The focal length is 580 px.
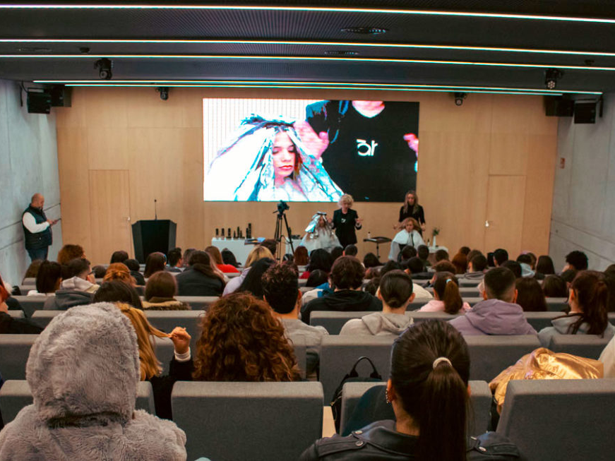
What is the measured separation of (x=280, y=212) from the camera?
9982mm

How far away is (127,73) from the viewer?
7871 mm

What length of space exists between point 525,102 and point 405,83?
11.3ft

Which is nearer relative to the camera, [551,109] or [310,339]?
[310,339]

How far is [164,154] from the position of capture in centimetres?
1080

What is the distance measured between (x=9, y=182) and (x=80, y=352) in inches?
332

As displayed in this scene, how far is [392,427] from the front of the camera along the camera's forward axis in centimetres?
153

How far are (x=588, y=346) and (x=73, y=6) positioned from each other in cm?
388

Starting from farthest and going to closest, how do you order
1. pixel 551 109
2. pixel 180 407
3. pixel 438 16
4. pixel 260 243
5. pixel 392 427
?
pixel 551 109 > pixel 260 243 > pixel 438 16 > pixel 180 407 > pixel 392 427

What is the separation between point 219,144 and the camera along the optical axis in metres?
10.7

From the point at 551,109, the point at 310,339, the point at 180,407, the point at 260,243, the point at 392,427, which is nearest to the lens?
the point at 392,427

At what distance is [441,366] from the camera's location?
1.43 m

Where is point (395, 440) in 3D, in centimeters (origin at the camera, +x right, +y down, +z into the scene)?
(23, 54, 148)

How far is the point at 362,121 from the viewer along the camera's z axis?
10636 millimetres

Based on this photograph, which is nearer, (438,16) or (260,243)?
(438,16)

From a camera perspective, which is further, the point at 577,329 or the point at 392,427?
the point at 577,329

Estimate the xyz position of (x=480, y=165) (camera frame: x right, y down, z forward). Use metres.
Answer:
(3.32, -1.25, 11.02)

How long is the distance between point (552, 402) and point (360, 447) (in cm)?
132

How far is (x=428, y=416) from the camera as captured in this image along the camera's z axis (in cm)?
141

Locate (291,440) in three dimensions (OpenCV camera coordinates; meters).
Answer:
(-0.07, 0.89, 2.45)

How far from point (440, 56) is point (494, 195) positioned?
563 centimetres

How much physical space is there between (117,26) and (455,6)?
264cm

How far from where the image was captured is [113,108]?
10656 millimetres
